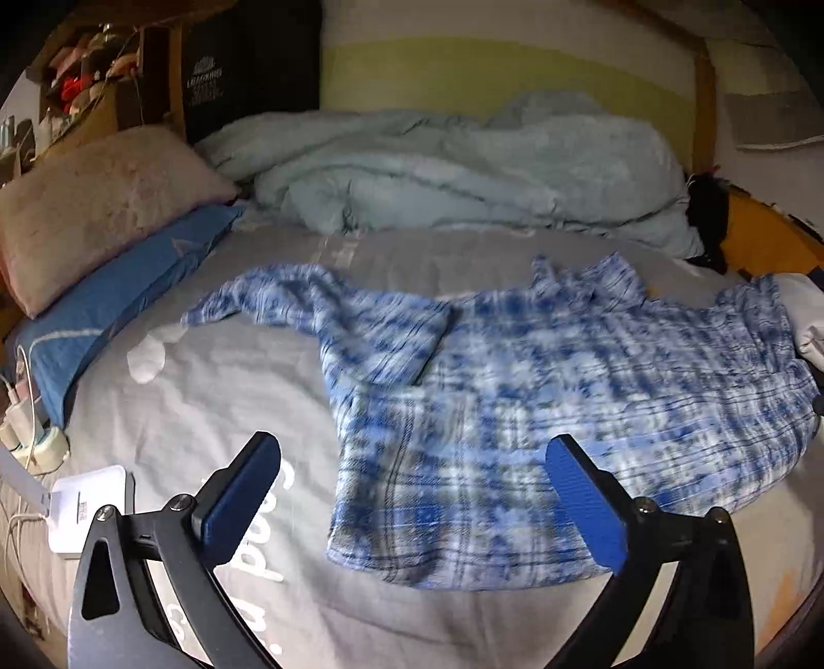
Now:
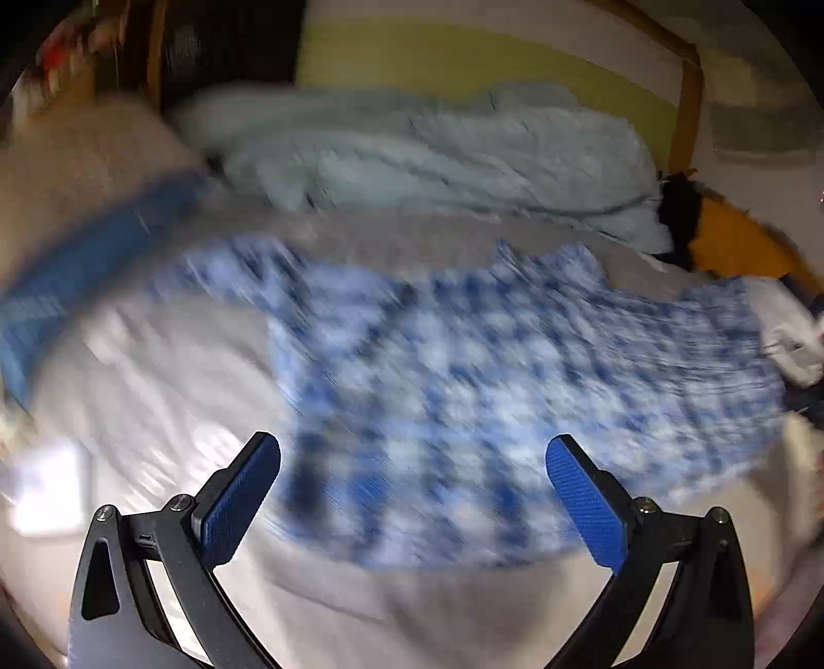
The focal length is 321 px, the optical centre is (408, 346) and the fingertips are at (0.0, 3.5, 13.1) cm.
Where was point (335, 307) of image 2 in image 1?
[380, 330]
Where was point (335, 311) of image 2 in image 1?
[380, 333]
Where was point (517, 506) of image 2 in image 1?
[570, 522]
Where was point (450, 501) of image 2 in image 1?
[504, 520]
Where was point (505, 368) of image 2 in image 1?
[554, 386]
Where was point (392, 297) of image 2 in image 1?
[437, 318]
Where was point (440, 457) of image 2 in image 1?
[493, 478]
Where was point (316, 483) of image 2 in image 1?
[371, 507]
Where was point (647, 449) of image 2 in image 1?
[693, 460]
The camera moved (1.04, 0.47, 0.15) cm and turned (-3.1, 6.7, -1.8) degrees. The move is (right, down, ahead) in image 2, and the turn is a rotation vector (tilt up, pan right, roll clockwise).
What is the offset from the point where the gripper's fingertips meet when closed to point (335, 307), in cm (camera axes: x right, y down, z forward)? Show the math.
Match in image 1: (380, 330)
Lens distortion: small
With the camera's turn undone = (380, 330) rotated by (3.1, -6.7, 1.8) degrees = (342, 311)
Parallax in x = 342 - 335 = 7 px, too small to triangulate
Depth ≈ 33.9 cm
Right of the camera ≈ -7.9 cm
Down from the camera ≈ -4.2 cm
Offset = (right, down, depth) - fingertips = (-7.9, -4.2, 33.9) - (0.0, 3.5, 13.1) = (-7.9, -7.7, 20.8) cm
Between the fingers? no
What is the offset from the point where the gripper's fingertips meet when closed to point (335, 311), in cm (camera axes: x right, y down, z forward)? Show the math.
Match in image 1: (380, 333)
Lens distortion: small
With the camera's turn undone = (380, 333) rotated by (3.1, -6.7, 1.8) degrees = (342, 314)
Parallax in x = 342 - 335 = 7 px, too small to triangulate
Depth ≈ 33.6 cm
Right of the camera ≈ -7.8 cm
Down from the camera ≈ -3.7 cm
Offset = (right, down, depth) - fingertips = (-7.8, -3.7, 33.6) - (0.0, 3.5, 13.1) = (-7.8, -7.2, 20.5) cm
Between the fingers? no
